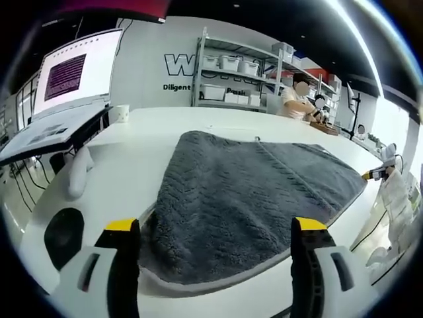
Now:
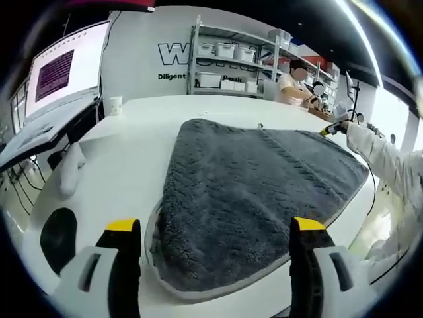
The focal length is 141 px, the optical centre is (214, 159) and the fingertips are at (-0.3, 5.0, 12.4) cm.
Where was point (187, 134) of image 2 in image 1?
[185, 145]
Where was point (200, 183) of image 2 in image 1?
[193, 189]
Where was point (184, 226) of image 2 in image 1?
[174, 226]
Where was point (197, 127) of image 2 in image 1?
[195, 139]
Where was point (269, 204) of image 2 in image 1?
[257, 212]
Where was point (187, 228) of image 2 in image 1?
[176, 228]
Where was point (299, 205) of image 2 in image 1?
[287, 214]
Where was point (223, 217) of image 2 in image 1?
[212, 221]
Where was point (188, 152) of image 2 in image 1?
[184, 161]
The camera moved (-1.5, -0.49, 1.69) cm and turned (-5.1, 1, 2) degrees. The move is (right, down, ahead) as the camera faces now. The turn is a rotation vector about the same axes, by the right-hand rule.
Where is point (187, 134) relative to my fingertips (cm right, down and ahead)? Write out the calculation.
Same point in image 1: (185, 145)
Lens distortion: small
With the camera's turn undone = (185, 145) rotated by (5.1, -1, -2) degrees = (181, 133)
Parallax in x = 181 - 187 = -6 px, too small to triangulate
Depth ≈ 28.2 cm
Right of the camera = (x - centre x) · depth / focal length = (187 - 214) · 28.2 / 141 = -5.4 cm
Down from the camera = (y - centre y) · depth / focal length = (134 - 159) · 28.2 / 141 = -5.0 cm
From the fingertips = (right, down, depth) - fingertips = (-5.4, -5.0, 28.2) - (-0.3, 5.0, 12.4) = (-5.1, -10.0, 15.8) cm
Between the fingers? no
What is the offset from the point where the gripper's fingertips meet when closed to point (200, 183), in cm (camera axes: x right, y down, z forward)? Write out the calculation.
Same point in image 1: (193, 189)
Lens distortion: small
With the camera's turn undone = (193, 189) rotated by (5.1, -1, -2) degrees = (192, 177)
Parallax in x = 192 - 200 = -8 px, too small to triangulate
Depth ≈ 20.0 cm
Right of the camera = (x - centre x) · depth / focal length = (200 - 214) · 20.0 / 141 = -2.0 cm
Down from the camera = (y - centre y) · depth / focal length = (183 - 159) · 20.0 / 141 = 3.4 cm
From the fingertips = (right, down, depth) - fingertips = (-2.0, 3.4, 20.0) - (-0.3, 5.0, 12.4) = (-1.7, -1.6, 7.6) cm
Between the fingers? no
